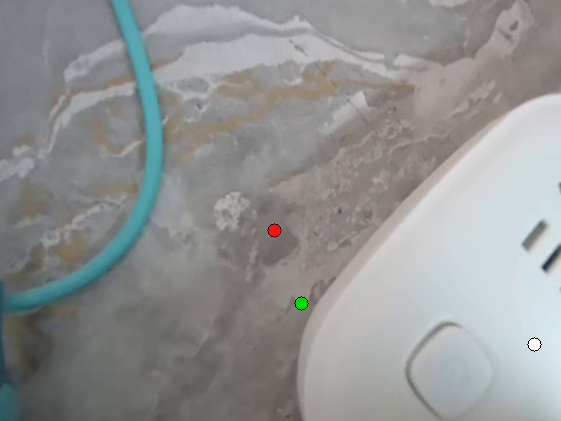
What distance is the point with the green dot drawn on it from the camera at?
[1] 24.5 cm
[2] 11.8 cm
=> 2
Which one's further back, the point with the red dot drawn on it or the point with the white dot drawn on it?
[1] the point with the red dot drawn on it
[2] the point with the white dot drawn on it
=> 1
